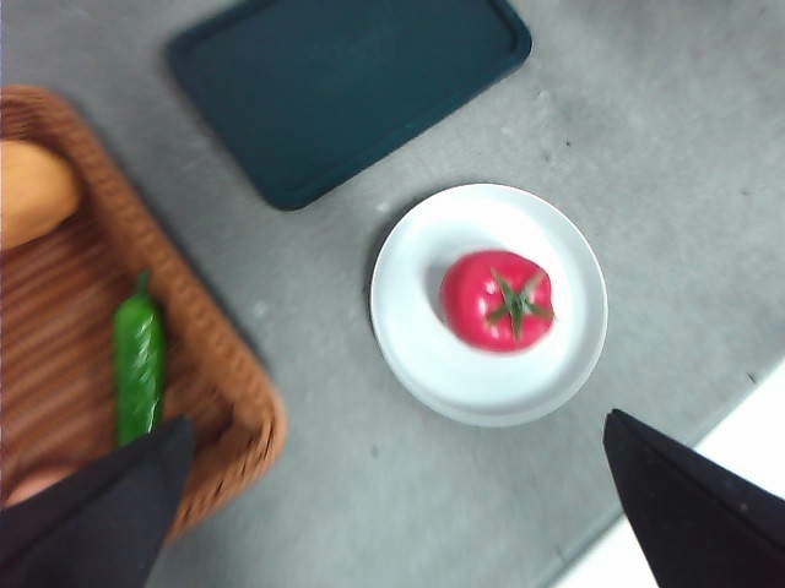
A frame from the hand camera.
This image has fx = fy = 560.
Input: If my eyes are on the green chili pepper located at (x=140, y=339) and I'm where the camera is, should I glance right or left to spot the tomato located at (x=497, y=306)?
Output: Right
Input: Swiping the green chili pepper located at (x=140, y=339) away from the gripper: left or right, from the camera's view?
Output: Left
